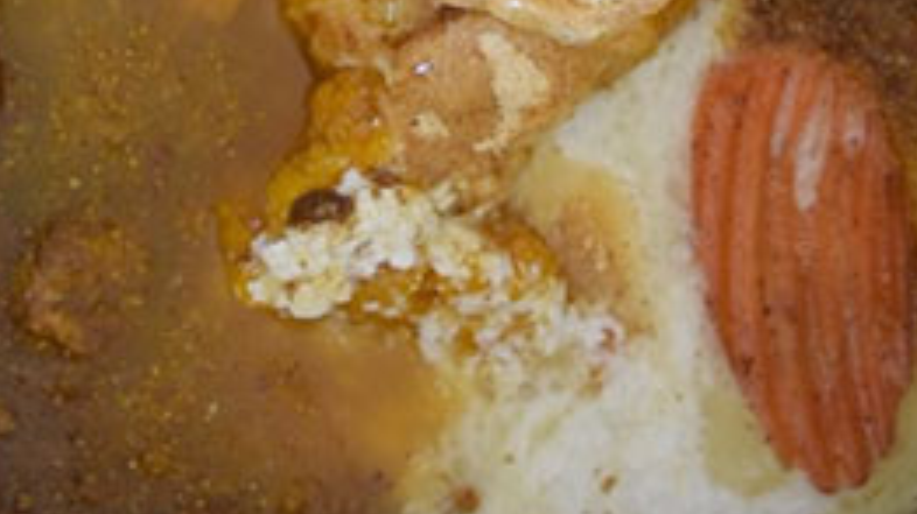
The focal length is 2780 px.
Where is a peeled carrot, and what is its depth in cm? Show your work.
Pixel: (806, 253)
Opposite edges: (771, 47), (845, 487)
Size in the image = √((845 - 771)² + (487 - 47)²) = 446 px
Physical size ≈ 6.8 cm
Depth = focal length · physical size / size in the image = 2780 · 6.8 / 446 = 42.4 cm
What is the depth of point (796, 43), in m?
0.42
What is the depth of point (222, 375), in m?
0.42
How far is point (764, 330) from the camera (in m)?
0.42
